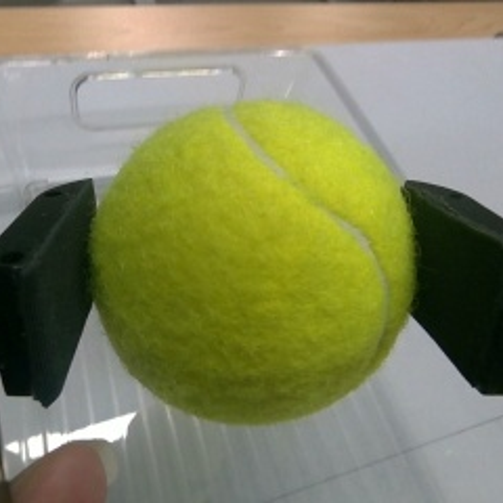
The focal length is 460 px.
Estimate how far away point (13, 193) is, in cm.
23.5
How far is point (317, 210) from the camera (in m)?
0.066
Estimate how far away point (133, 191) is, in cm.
7.3
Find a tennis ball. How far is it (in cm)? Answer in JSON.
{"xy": [250, 260], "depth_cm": 6.4}
